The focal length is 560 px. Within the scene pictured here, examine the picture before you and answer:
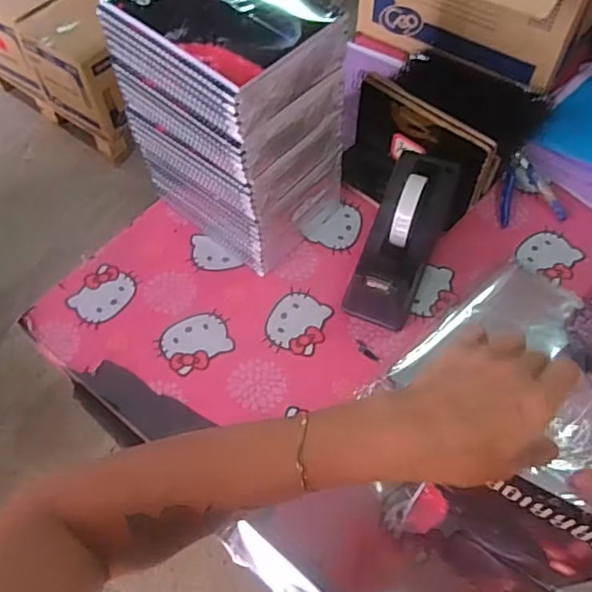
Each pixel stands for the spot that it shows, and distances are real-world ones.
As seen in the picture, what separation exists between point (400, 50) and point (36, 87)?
1.701m

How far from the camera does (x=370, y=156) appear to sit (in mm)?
824

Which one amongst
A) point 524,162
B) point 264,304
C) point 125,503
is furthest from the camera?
point 524,162

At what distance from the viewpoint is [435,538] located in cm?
57.7

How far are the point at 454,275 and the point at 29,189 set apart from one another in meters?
1.887

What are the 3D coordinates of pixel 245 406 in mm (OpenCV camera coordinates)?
(-58, 125, 641)

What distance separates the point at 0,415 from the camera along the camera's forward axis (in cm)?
157.3

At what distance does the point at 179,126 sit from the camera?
2.015ft

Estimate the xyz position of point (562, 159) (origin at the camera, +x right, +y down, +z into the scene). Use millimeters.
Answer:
(388, -198, 821)

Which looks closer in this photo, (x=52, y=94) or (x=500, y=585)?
(x=500, y=585)

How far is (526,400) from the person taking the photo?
0.340 m

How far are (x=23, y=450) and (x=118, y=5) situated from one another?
4.293ft

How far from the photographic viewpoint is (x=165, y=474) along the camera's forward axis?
1.088 feet

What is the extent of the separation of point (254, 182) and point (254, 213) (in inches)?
1.66

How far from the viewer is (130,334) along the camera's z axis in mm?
693

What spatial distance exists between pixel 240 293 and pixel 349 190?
0.227 m

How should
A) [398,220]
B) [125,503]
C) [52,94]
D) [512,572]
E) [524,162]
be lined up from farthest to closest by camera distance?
[52,94] > [524,162] > [398,220] > [512,572] > [125,503]

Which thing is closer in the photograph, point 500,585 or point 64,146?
point 500,585

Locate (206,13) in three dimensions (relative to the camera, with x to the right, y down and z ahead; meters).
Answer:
(-0.088, -0.276, 0.552)

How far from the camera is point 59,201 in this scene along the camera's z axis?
203.7 cm

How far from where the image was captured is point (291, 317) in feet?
2.300

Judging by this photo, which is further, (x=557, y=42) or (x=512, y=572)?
(x=557, y=42)

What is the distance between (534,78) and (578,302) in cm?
37.7
